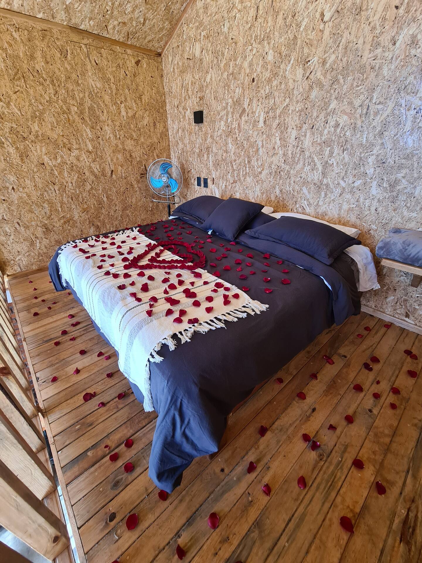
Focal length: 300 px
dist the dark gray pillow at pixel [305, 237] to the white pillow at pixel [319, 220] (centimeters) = 34
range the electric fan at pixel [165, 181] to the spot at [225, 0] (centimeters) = 161
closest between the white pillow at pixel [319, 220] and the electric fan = white pillow
